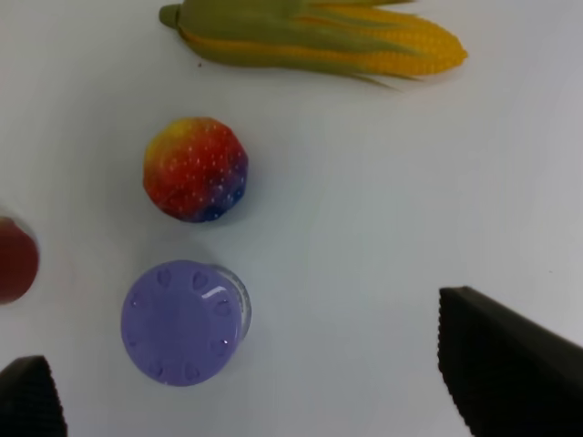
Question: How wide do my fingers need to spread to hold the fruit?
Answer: 7 centimeters

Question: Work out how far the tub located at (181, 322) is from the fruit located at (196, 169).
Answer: 10 centimeters

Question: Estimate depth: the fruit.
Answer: 34 centimeters

